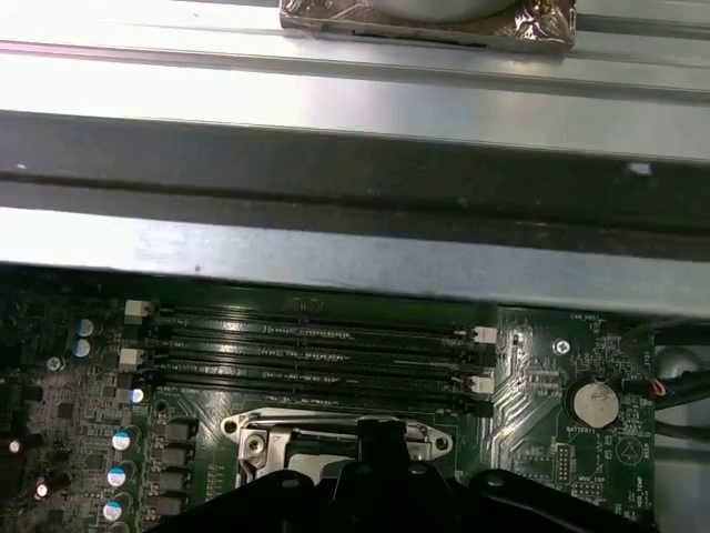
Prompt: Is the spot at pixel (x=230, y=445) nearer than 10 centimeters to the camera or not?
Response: no

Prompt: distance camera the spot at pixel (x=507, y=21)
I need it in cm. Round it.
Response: around 23 centimeters

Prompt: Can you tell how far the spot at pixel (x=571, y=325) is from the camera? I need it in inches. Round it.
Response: around 8 inches

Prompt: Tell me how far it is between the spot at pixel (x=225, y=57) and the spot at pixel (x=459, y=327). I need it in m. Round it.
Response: around 0.19 meters

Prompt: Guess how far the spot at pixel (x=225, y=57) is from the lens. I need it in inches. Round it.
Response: around 9 inches

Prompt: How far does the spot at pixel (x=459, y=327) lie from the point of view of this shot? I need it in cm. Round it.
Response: around 20 centimeters

